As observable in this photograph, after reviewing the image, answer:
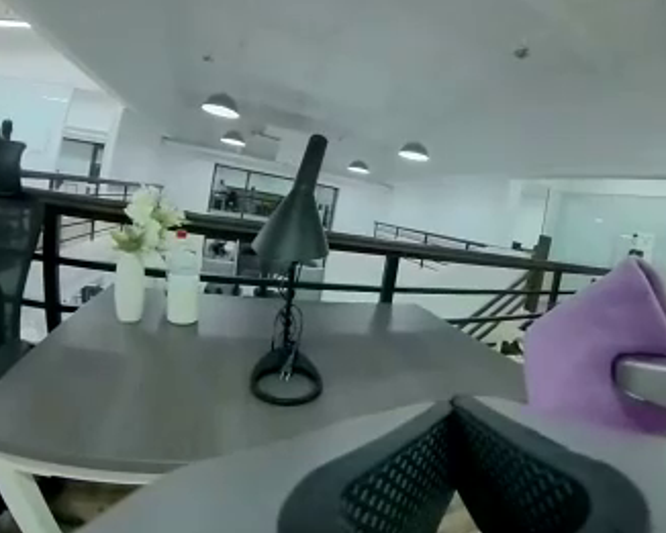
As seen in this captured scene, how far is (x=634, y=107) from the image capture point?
7.024 feet

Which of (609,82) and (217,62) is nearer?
(609,82)

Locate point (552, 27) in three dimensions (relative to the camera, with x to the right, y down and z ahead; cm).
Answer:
(206.8, -258.4, 210.9)

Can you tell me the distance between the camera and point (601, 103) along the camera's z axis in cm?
249.8

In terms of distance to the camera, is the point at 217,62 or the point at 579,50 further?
the point at 217,62

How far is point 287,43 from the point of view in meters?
3.83

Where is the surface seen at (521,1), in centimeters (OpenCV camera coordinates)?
(160.5, -267.5, 200.6)

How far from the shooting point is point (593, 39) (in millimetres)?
1953

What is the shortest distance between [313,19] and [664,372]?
173.84 inches

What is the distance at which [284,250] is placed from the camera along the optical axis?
0.57 meters

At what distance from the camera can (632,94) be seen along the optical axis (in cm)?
211.0

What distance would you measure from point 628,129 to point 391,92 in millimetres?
3592

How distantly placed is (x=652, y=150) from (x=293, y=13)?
183.65 inches

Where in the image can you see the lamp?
(291,284)

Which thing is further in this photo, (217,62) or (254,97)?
(254,97)

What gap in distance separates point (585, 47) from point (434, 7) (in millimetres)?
1794

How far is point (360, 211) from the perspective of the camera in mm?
7828

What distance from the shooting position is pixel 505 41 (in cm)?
265.9
